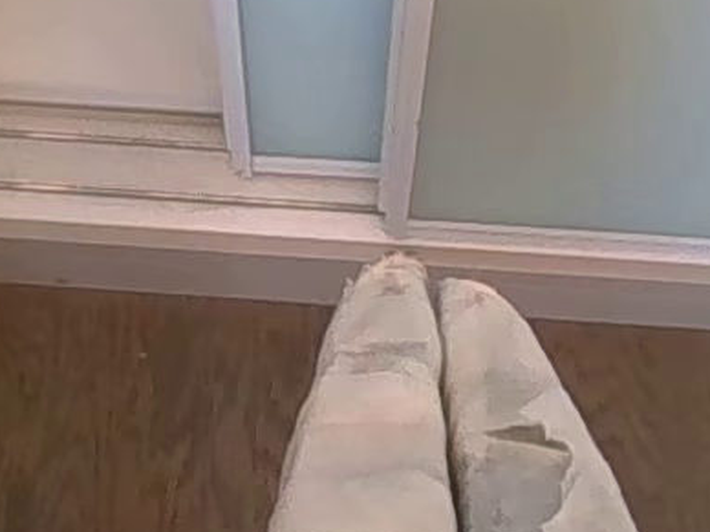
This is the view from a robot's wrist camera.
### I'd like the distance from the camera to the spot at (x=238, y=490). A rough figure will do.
723 mm

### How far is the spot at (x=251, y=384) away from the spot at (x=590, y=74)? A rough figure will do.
296 mm

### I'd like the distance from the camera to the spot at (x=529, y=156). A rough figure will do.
667 mm

